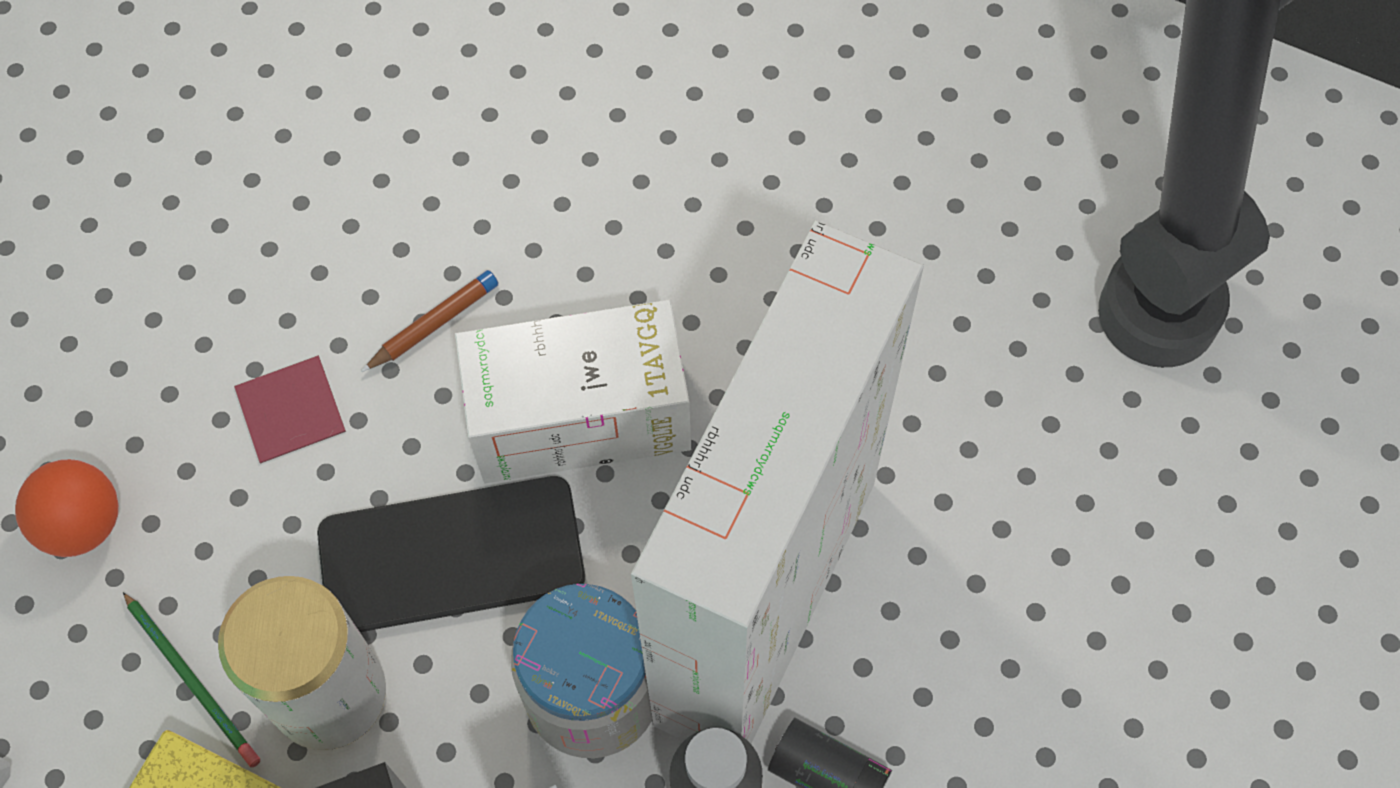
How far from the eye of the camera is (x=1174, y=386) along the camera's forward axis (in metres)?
1.08

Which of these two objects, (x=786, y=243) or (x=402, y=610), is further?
(x=786, y=243)

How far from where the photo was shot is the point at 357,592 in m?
1.02

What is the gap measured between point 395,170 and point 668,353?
257mm

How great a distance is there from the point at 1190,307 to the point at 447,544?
0.45m

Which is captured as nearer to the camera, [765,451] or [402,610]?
[765,451]

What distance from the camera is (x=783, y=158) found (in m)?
1.15

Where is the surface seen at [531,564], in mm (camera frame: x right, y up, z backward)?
(-98, -100, -1028)

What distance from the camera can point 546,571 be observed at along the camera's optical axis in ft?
3.37

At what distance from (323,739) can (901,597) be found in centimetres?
33.7

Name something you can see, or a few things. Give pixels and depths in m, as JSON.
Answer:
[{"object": "ball", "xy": [66, 508], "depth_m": 0.996}, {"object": "jar", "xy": [582, 671], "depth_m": 0.912}]

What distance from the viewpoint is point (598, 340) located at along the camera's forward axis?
101.2 cm

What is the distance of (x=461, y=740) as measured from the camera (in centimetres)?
99.5

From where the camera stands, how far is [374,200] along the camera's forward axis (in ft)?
3.73

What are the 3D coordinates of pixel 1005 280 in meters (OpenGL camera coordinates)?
(0.192, 0.071, -1.108)

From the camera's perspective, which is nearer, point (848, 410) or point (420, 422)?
point (848, 410)

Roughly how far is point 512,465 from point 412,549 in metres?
0.08

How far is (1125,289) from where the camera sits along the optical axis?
1.07 meters
